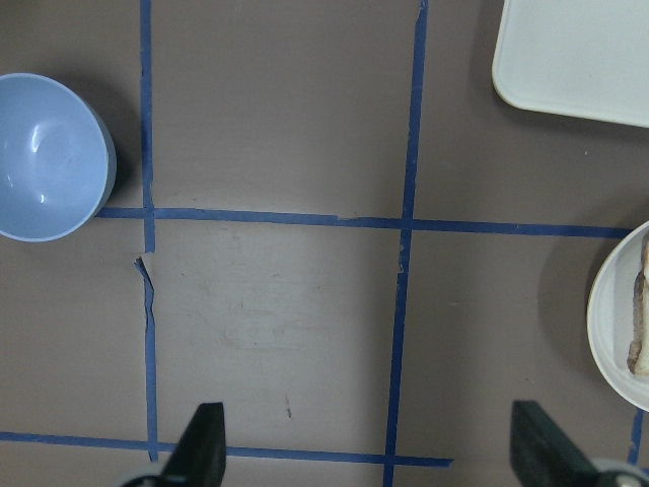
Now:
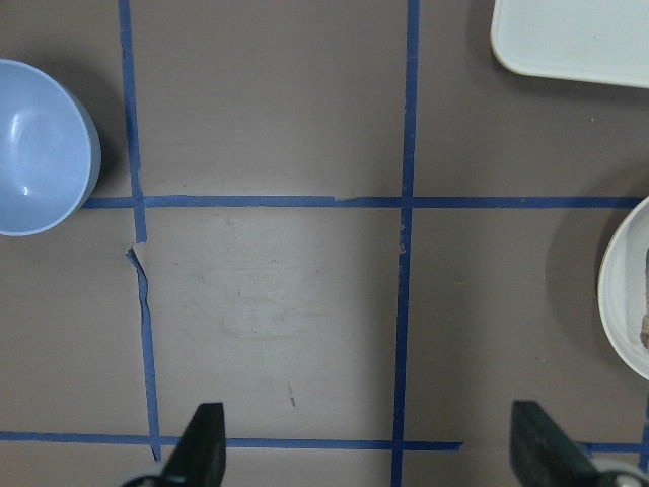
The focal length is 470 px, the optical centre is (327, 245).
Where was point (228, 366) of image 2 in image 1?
[228, 376]
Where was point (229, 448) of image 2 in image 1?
[227, 454]
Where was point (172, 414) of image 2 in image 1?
[171, 421]
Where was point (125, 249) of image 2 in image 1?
[133, 258]
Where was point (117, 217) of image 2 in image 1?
[127, 227]
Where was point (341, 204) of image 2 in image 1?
[343, 223]
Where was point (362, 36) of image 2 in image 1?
[370, 65]
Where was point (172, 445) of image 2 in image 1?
[170, 451]
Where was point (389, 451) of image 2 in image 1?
[381, 466]
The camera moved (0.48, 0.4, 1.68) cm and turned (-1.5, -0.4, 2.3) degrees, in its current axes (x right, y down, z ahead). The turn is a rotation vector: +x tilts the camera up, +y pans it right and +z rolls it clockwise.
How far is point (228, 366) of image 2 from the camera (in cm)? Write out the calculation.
Same point in image 1: (228, 376)
Lens distortion: small
Without the rotation = (228, 376) rotated by (1.5, 0.4, -2.3) degrees = (237, 366)
Disparity in x = 237 − 228 = 9 px, too small to triangulate
Estimated depth ≈ 45.0 cm
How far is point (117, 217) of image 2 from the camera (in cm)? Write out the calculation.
Same point in image 1: (127, 227)
Lens distortion: small
Without the rotation = (127, 227) rotated by (1.5, 0.4, -2.3) degrees = (130, 223)
Disparity in x = 130 − 117 = 13 px
Pixels from centre = 130 − 327 = -197 px
Depth = (focal length × move right − pixels from centre × move ahead) / disparity = (470 × 0.48 − (-197) × 1.68) / 13 = (225.6 − (-330.96)) / 13 = 556.56 / 13 = 42.8 cm
